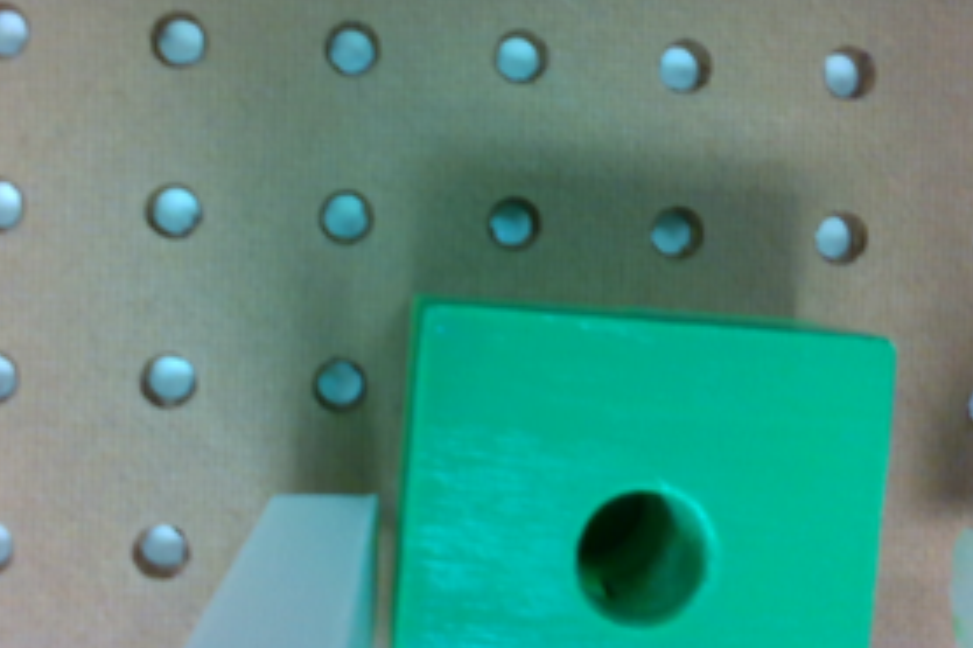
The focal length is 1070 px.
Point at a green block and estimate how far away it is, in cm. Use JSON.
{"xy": [649, 537], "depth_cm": 14.5}
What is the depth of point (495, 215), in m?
0.162
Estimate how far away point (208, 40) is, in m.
0.157
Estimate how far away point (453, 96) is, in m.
0.160
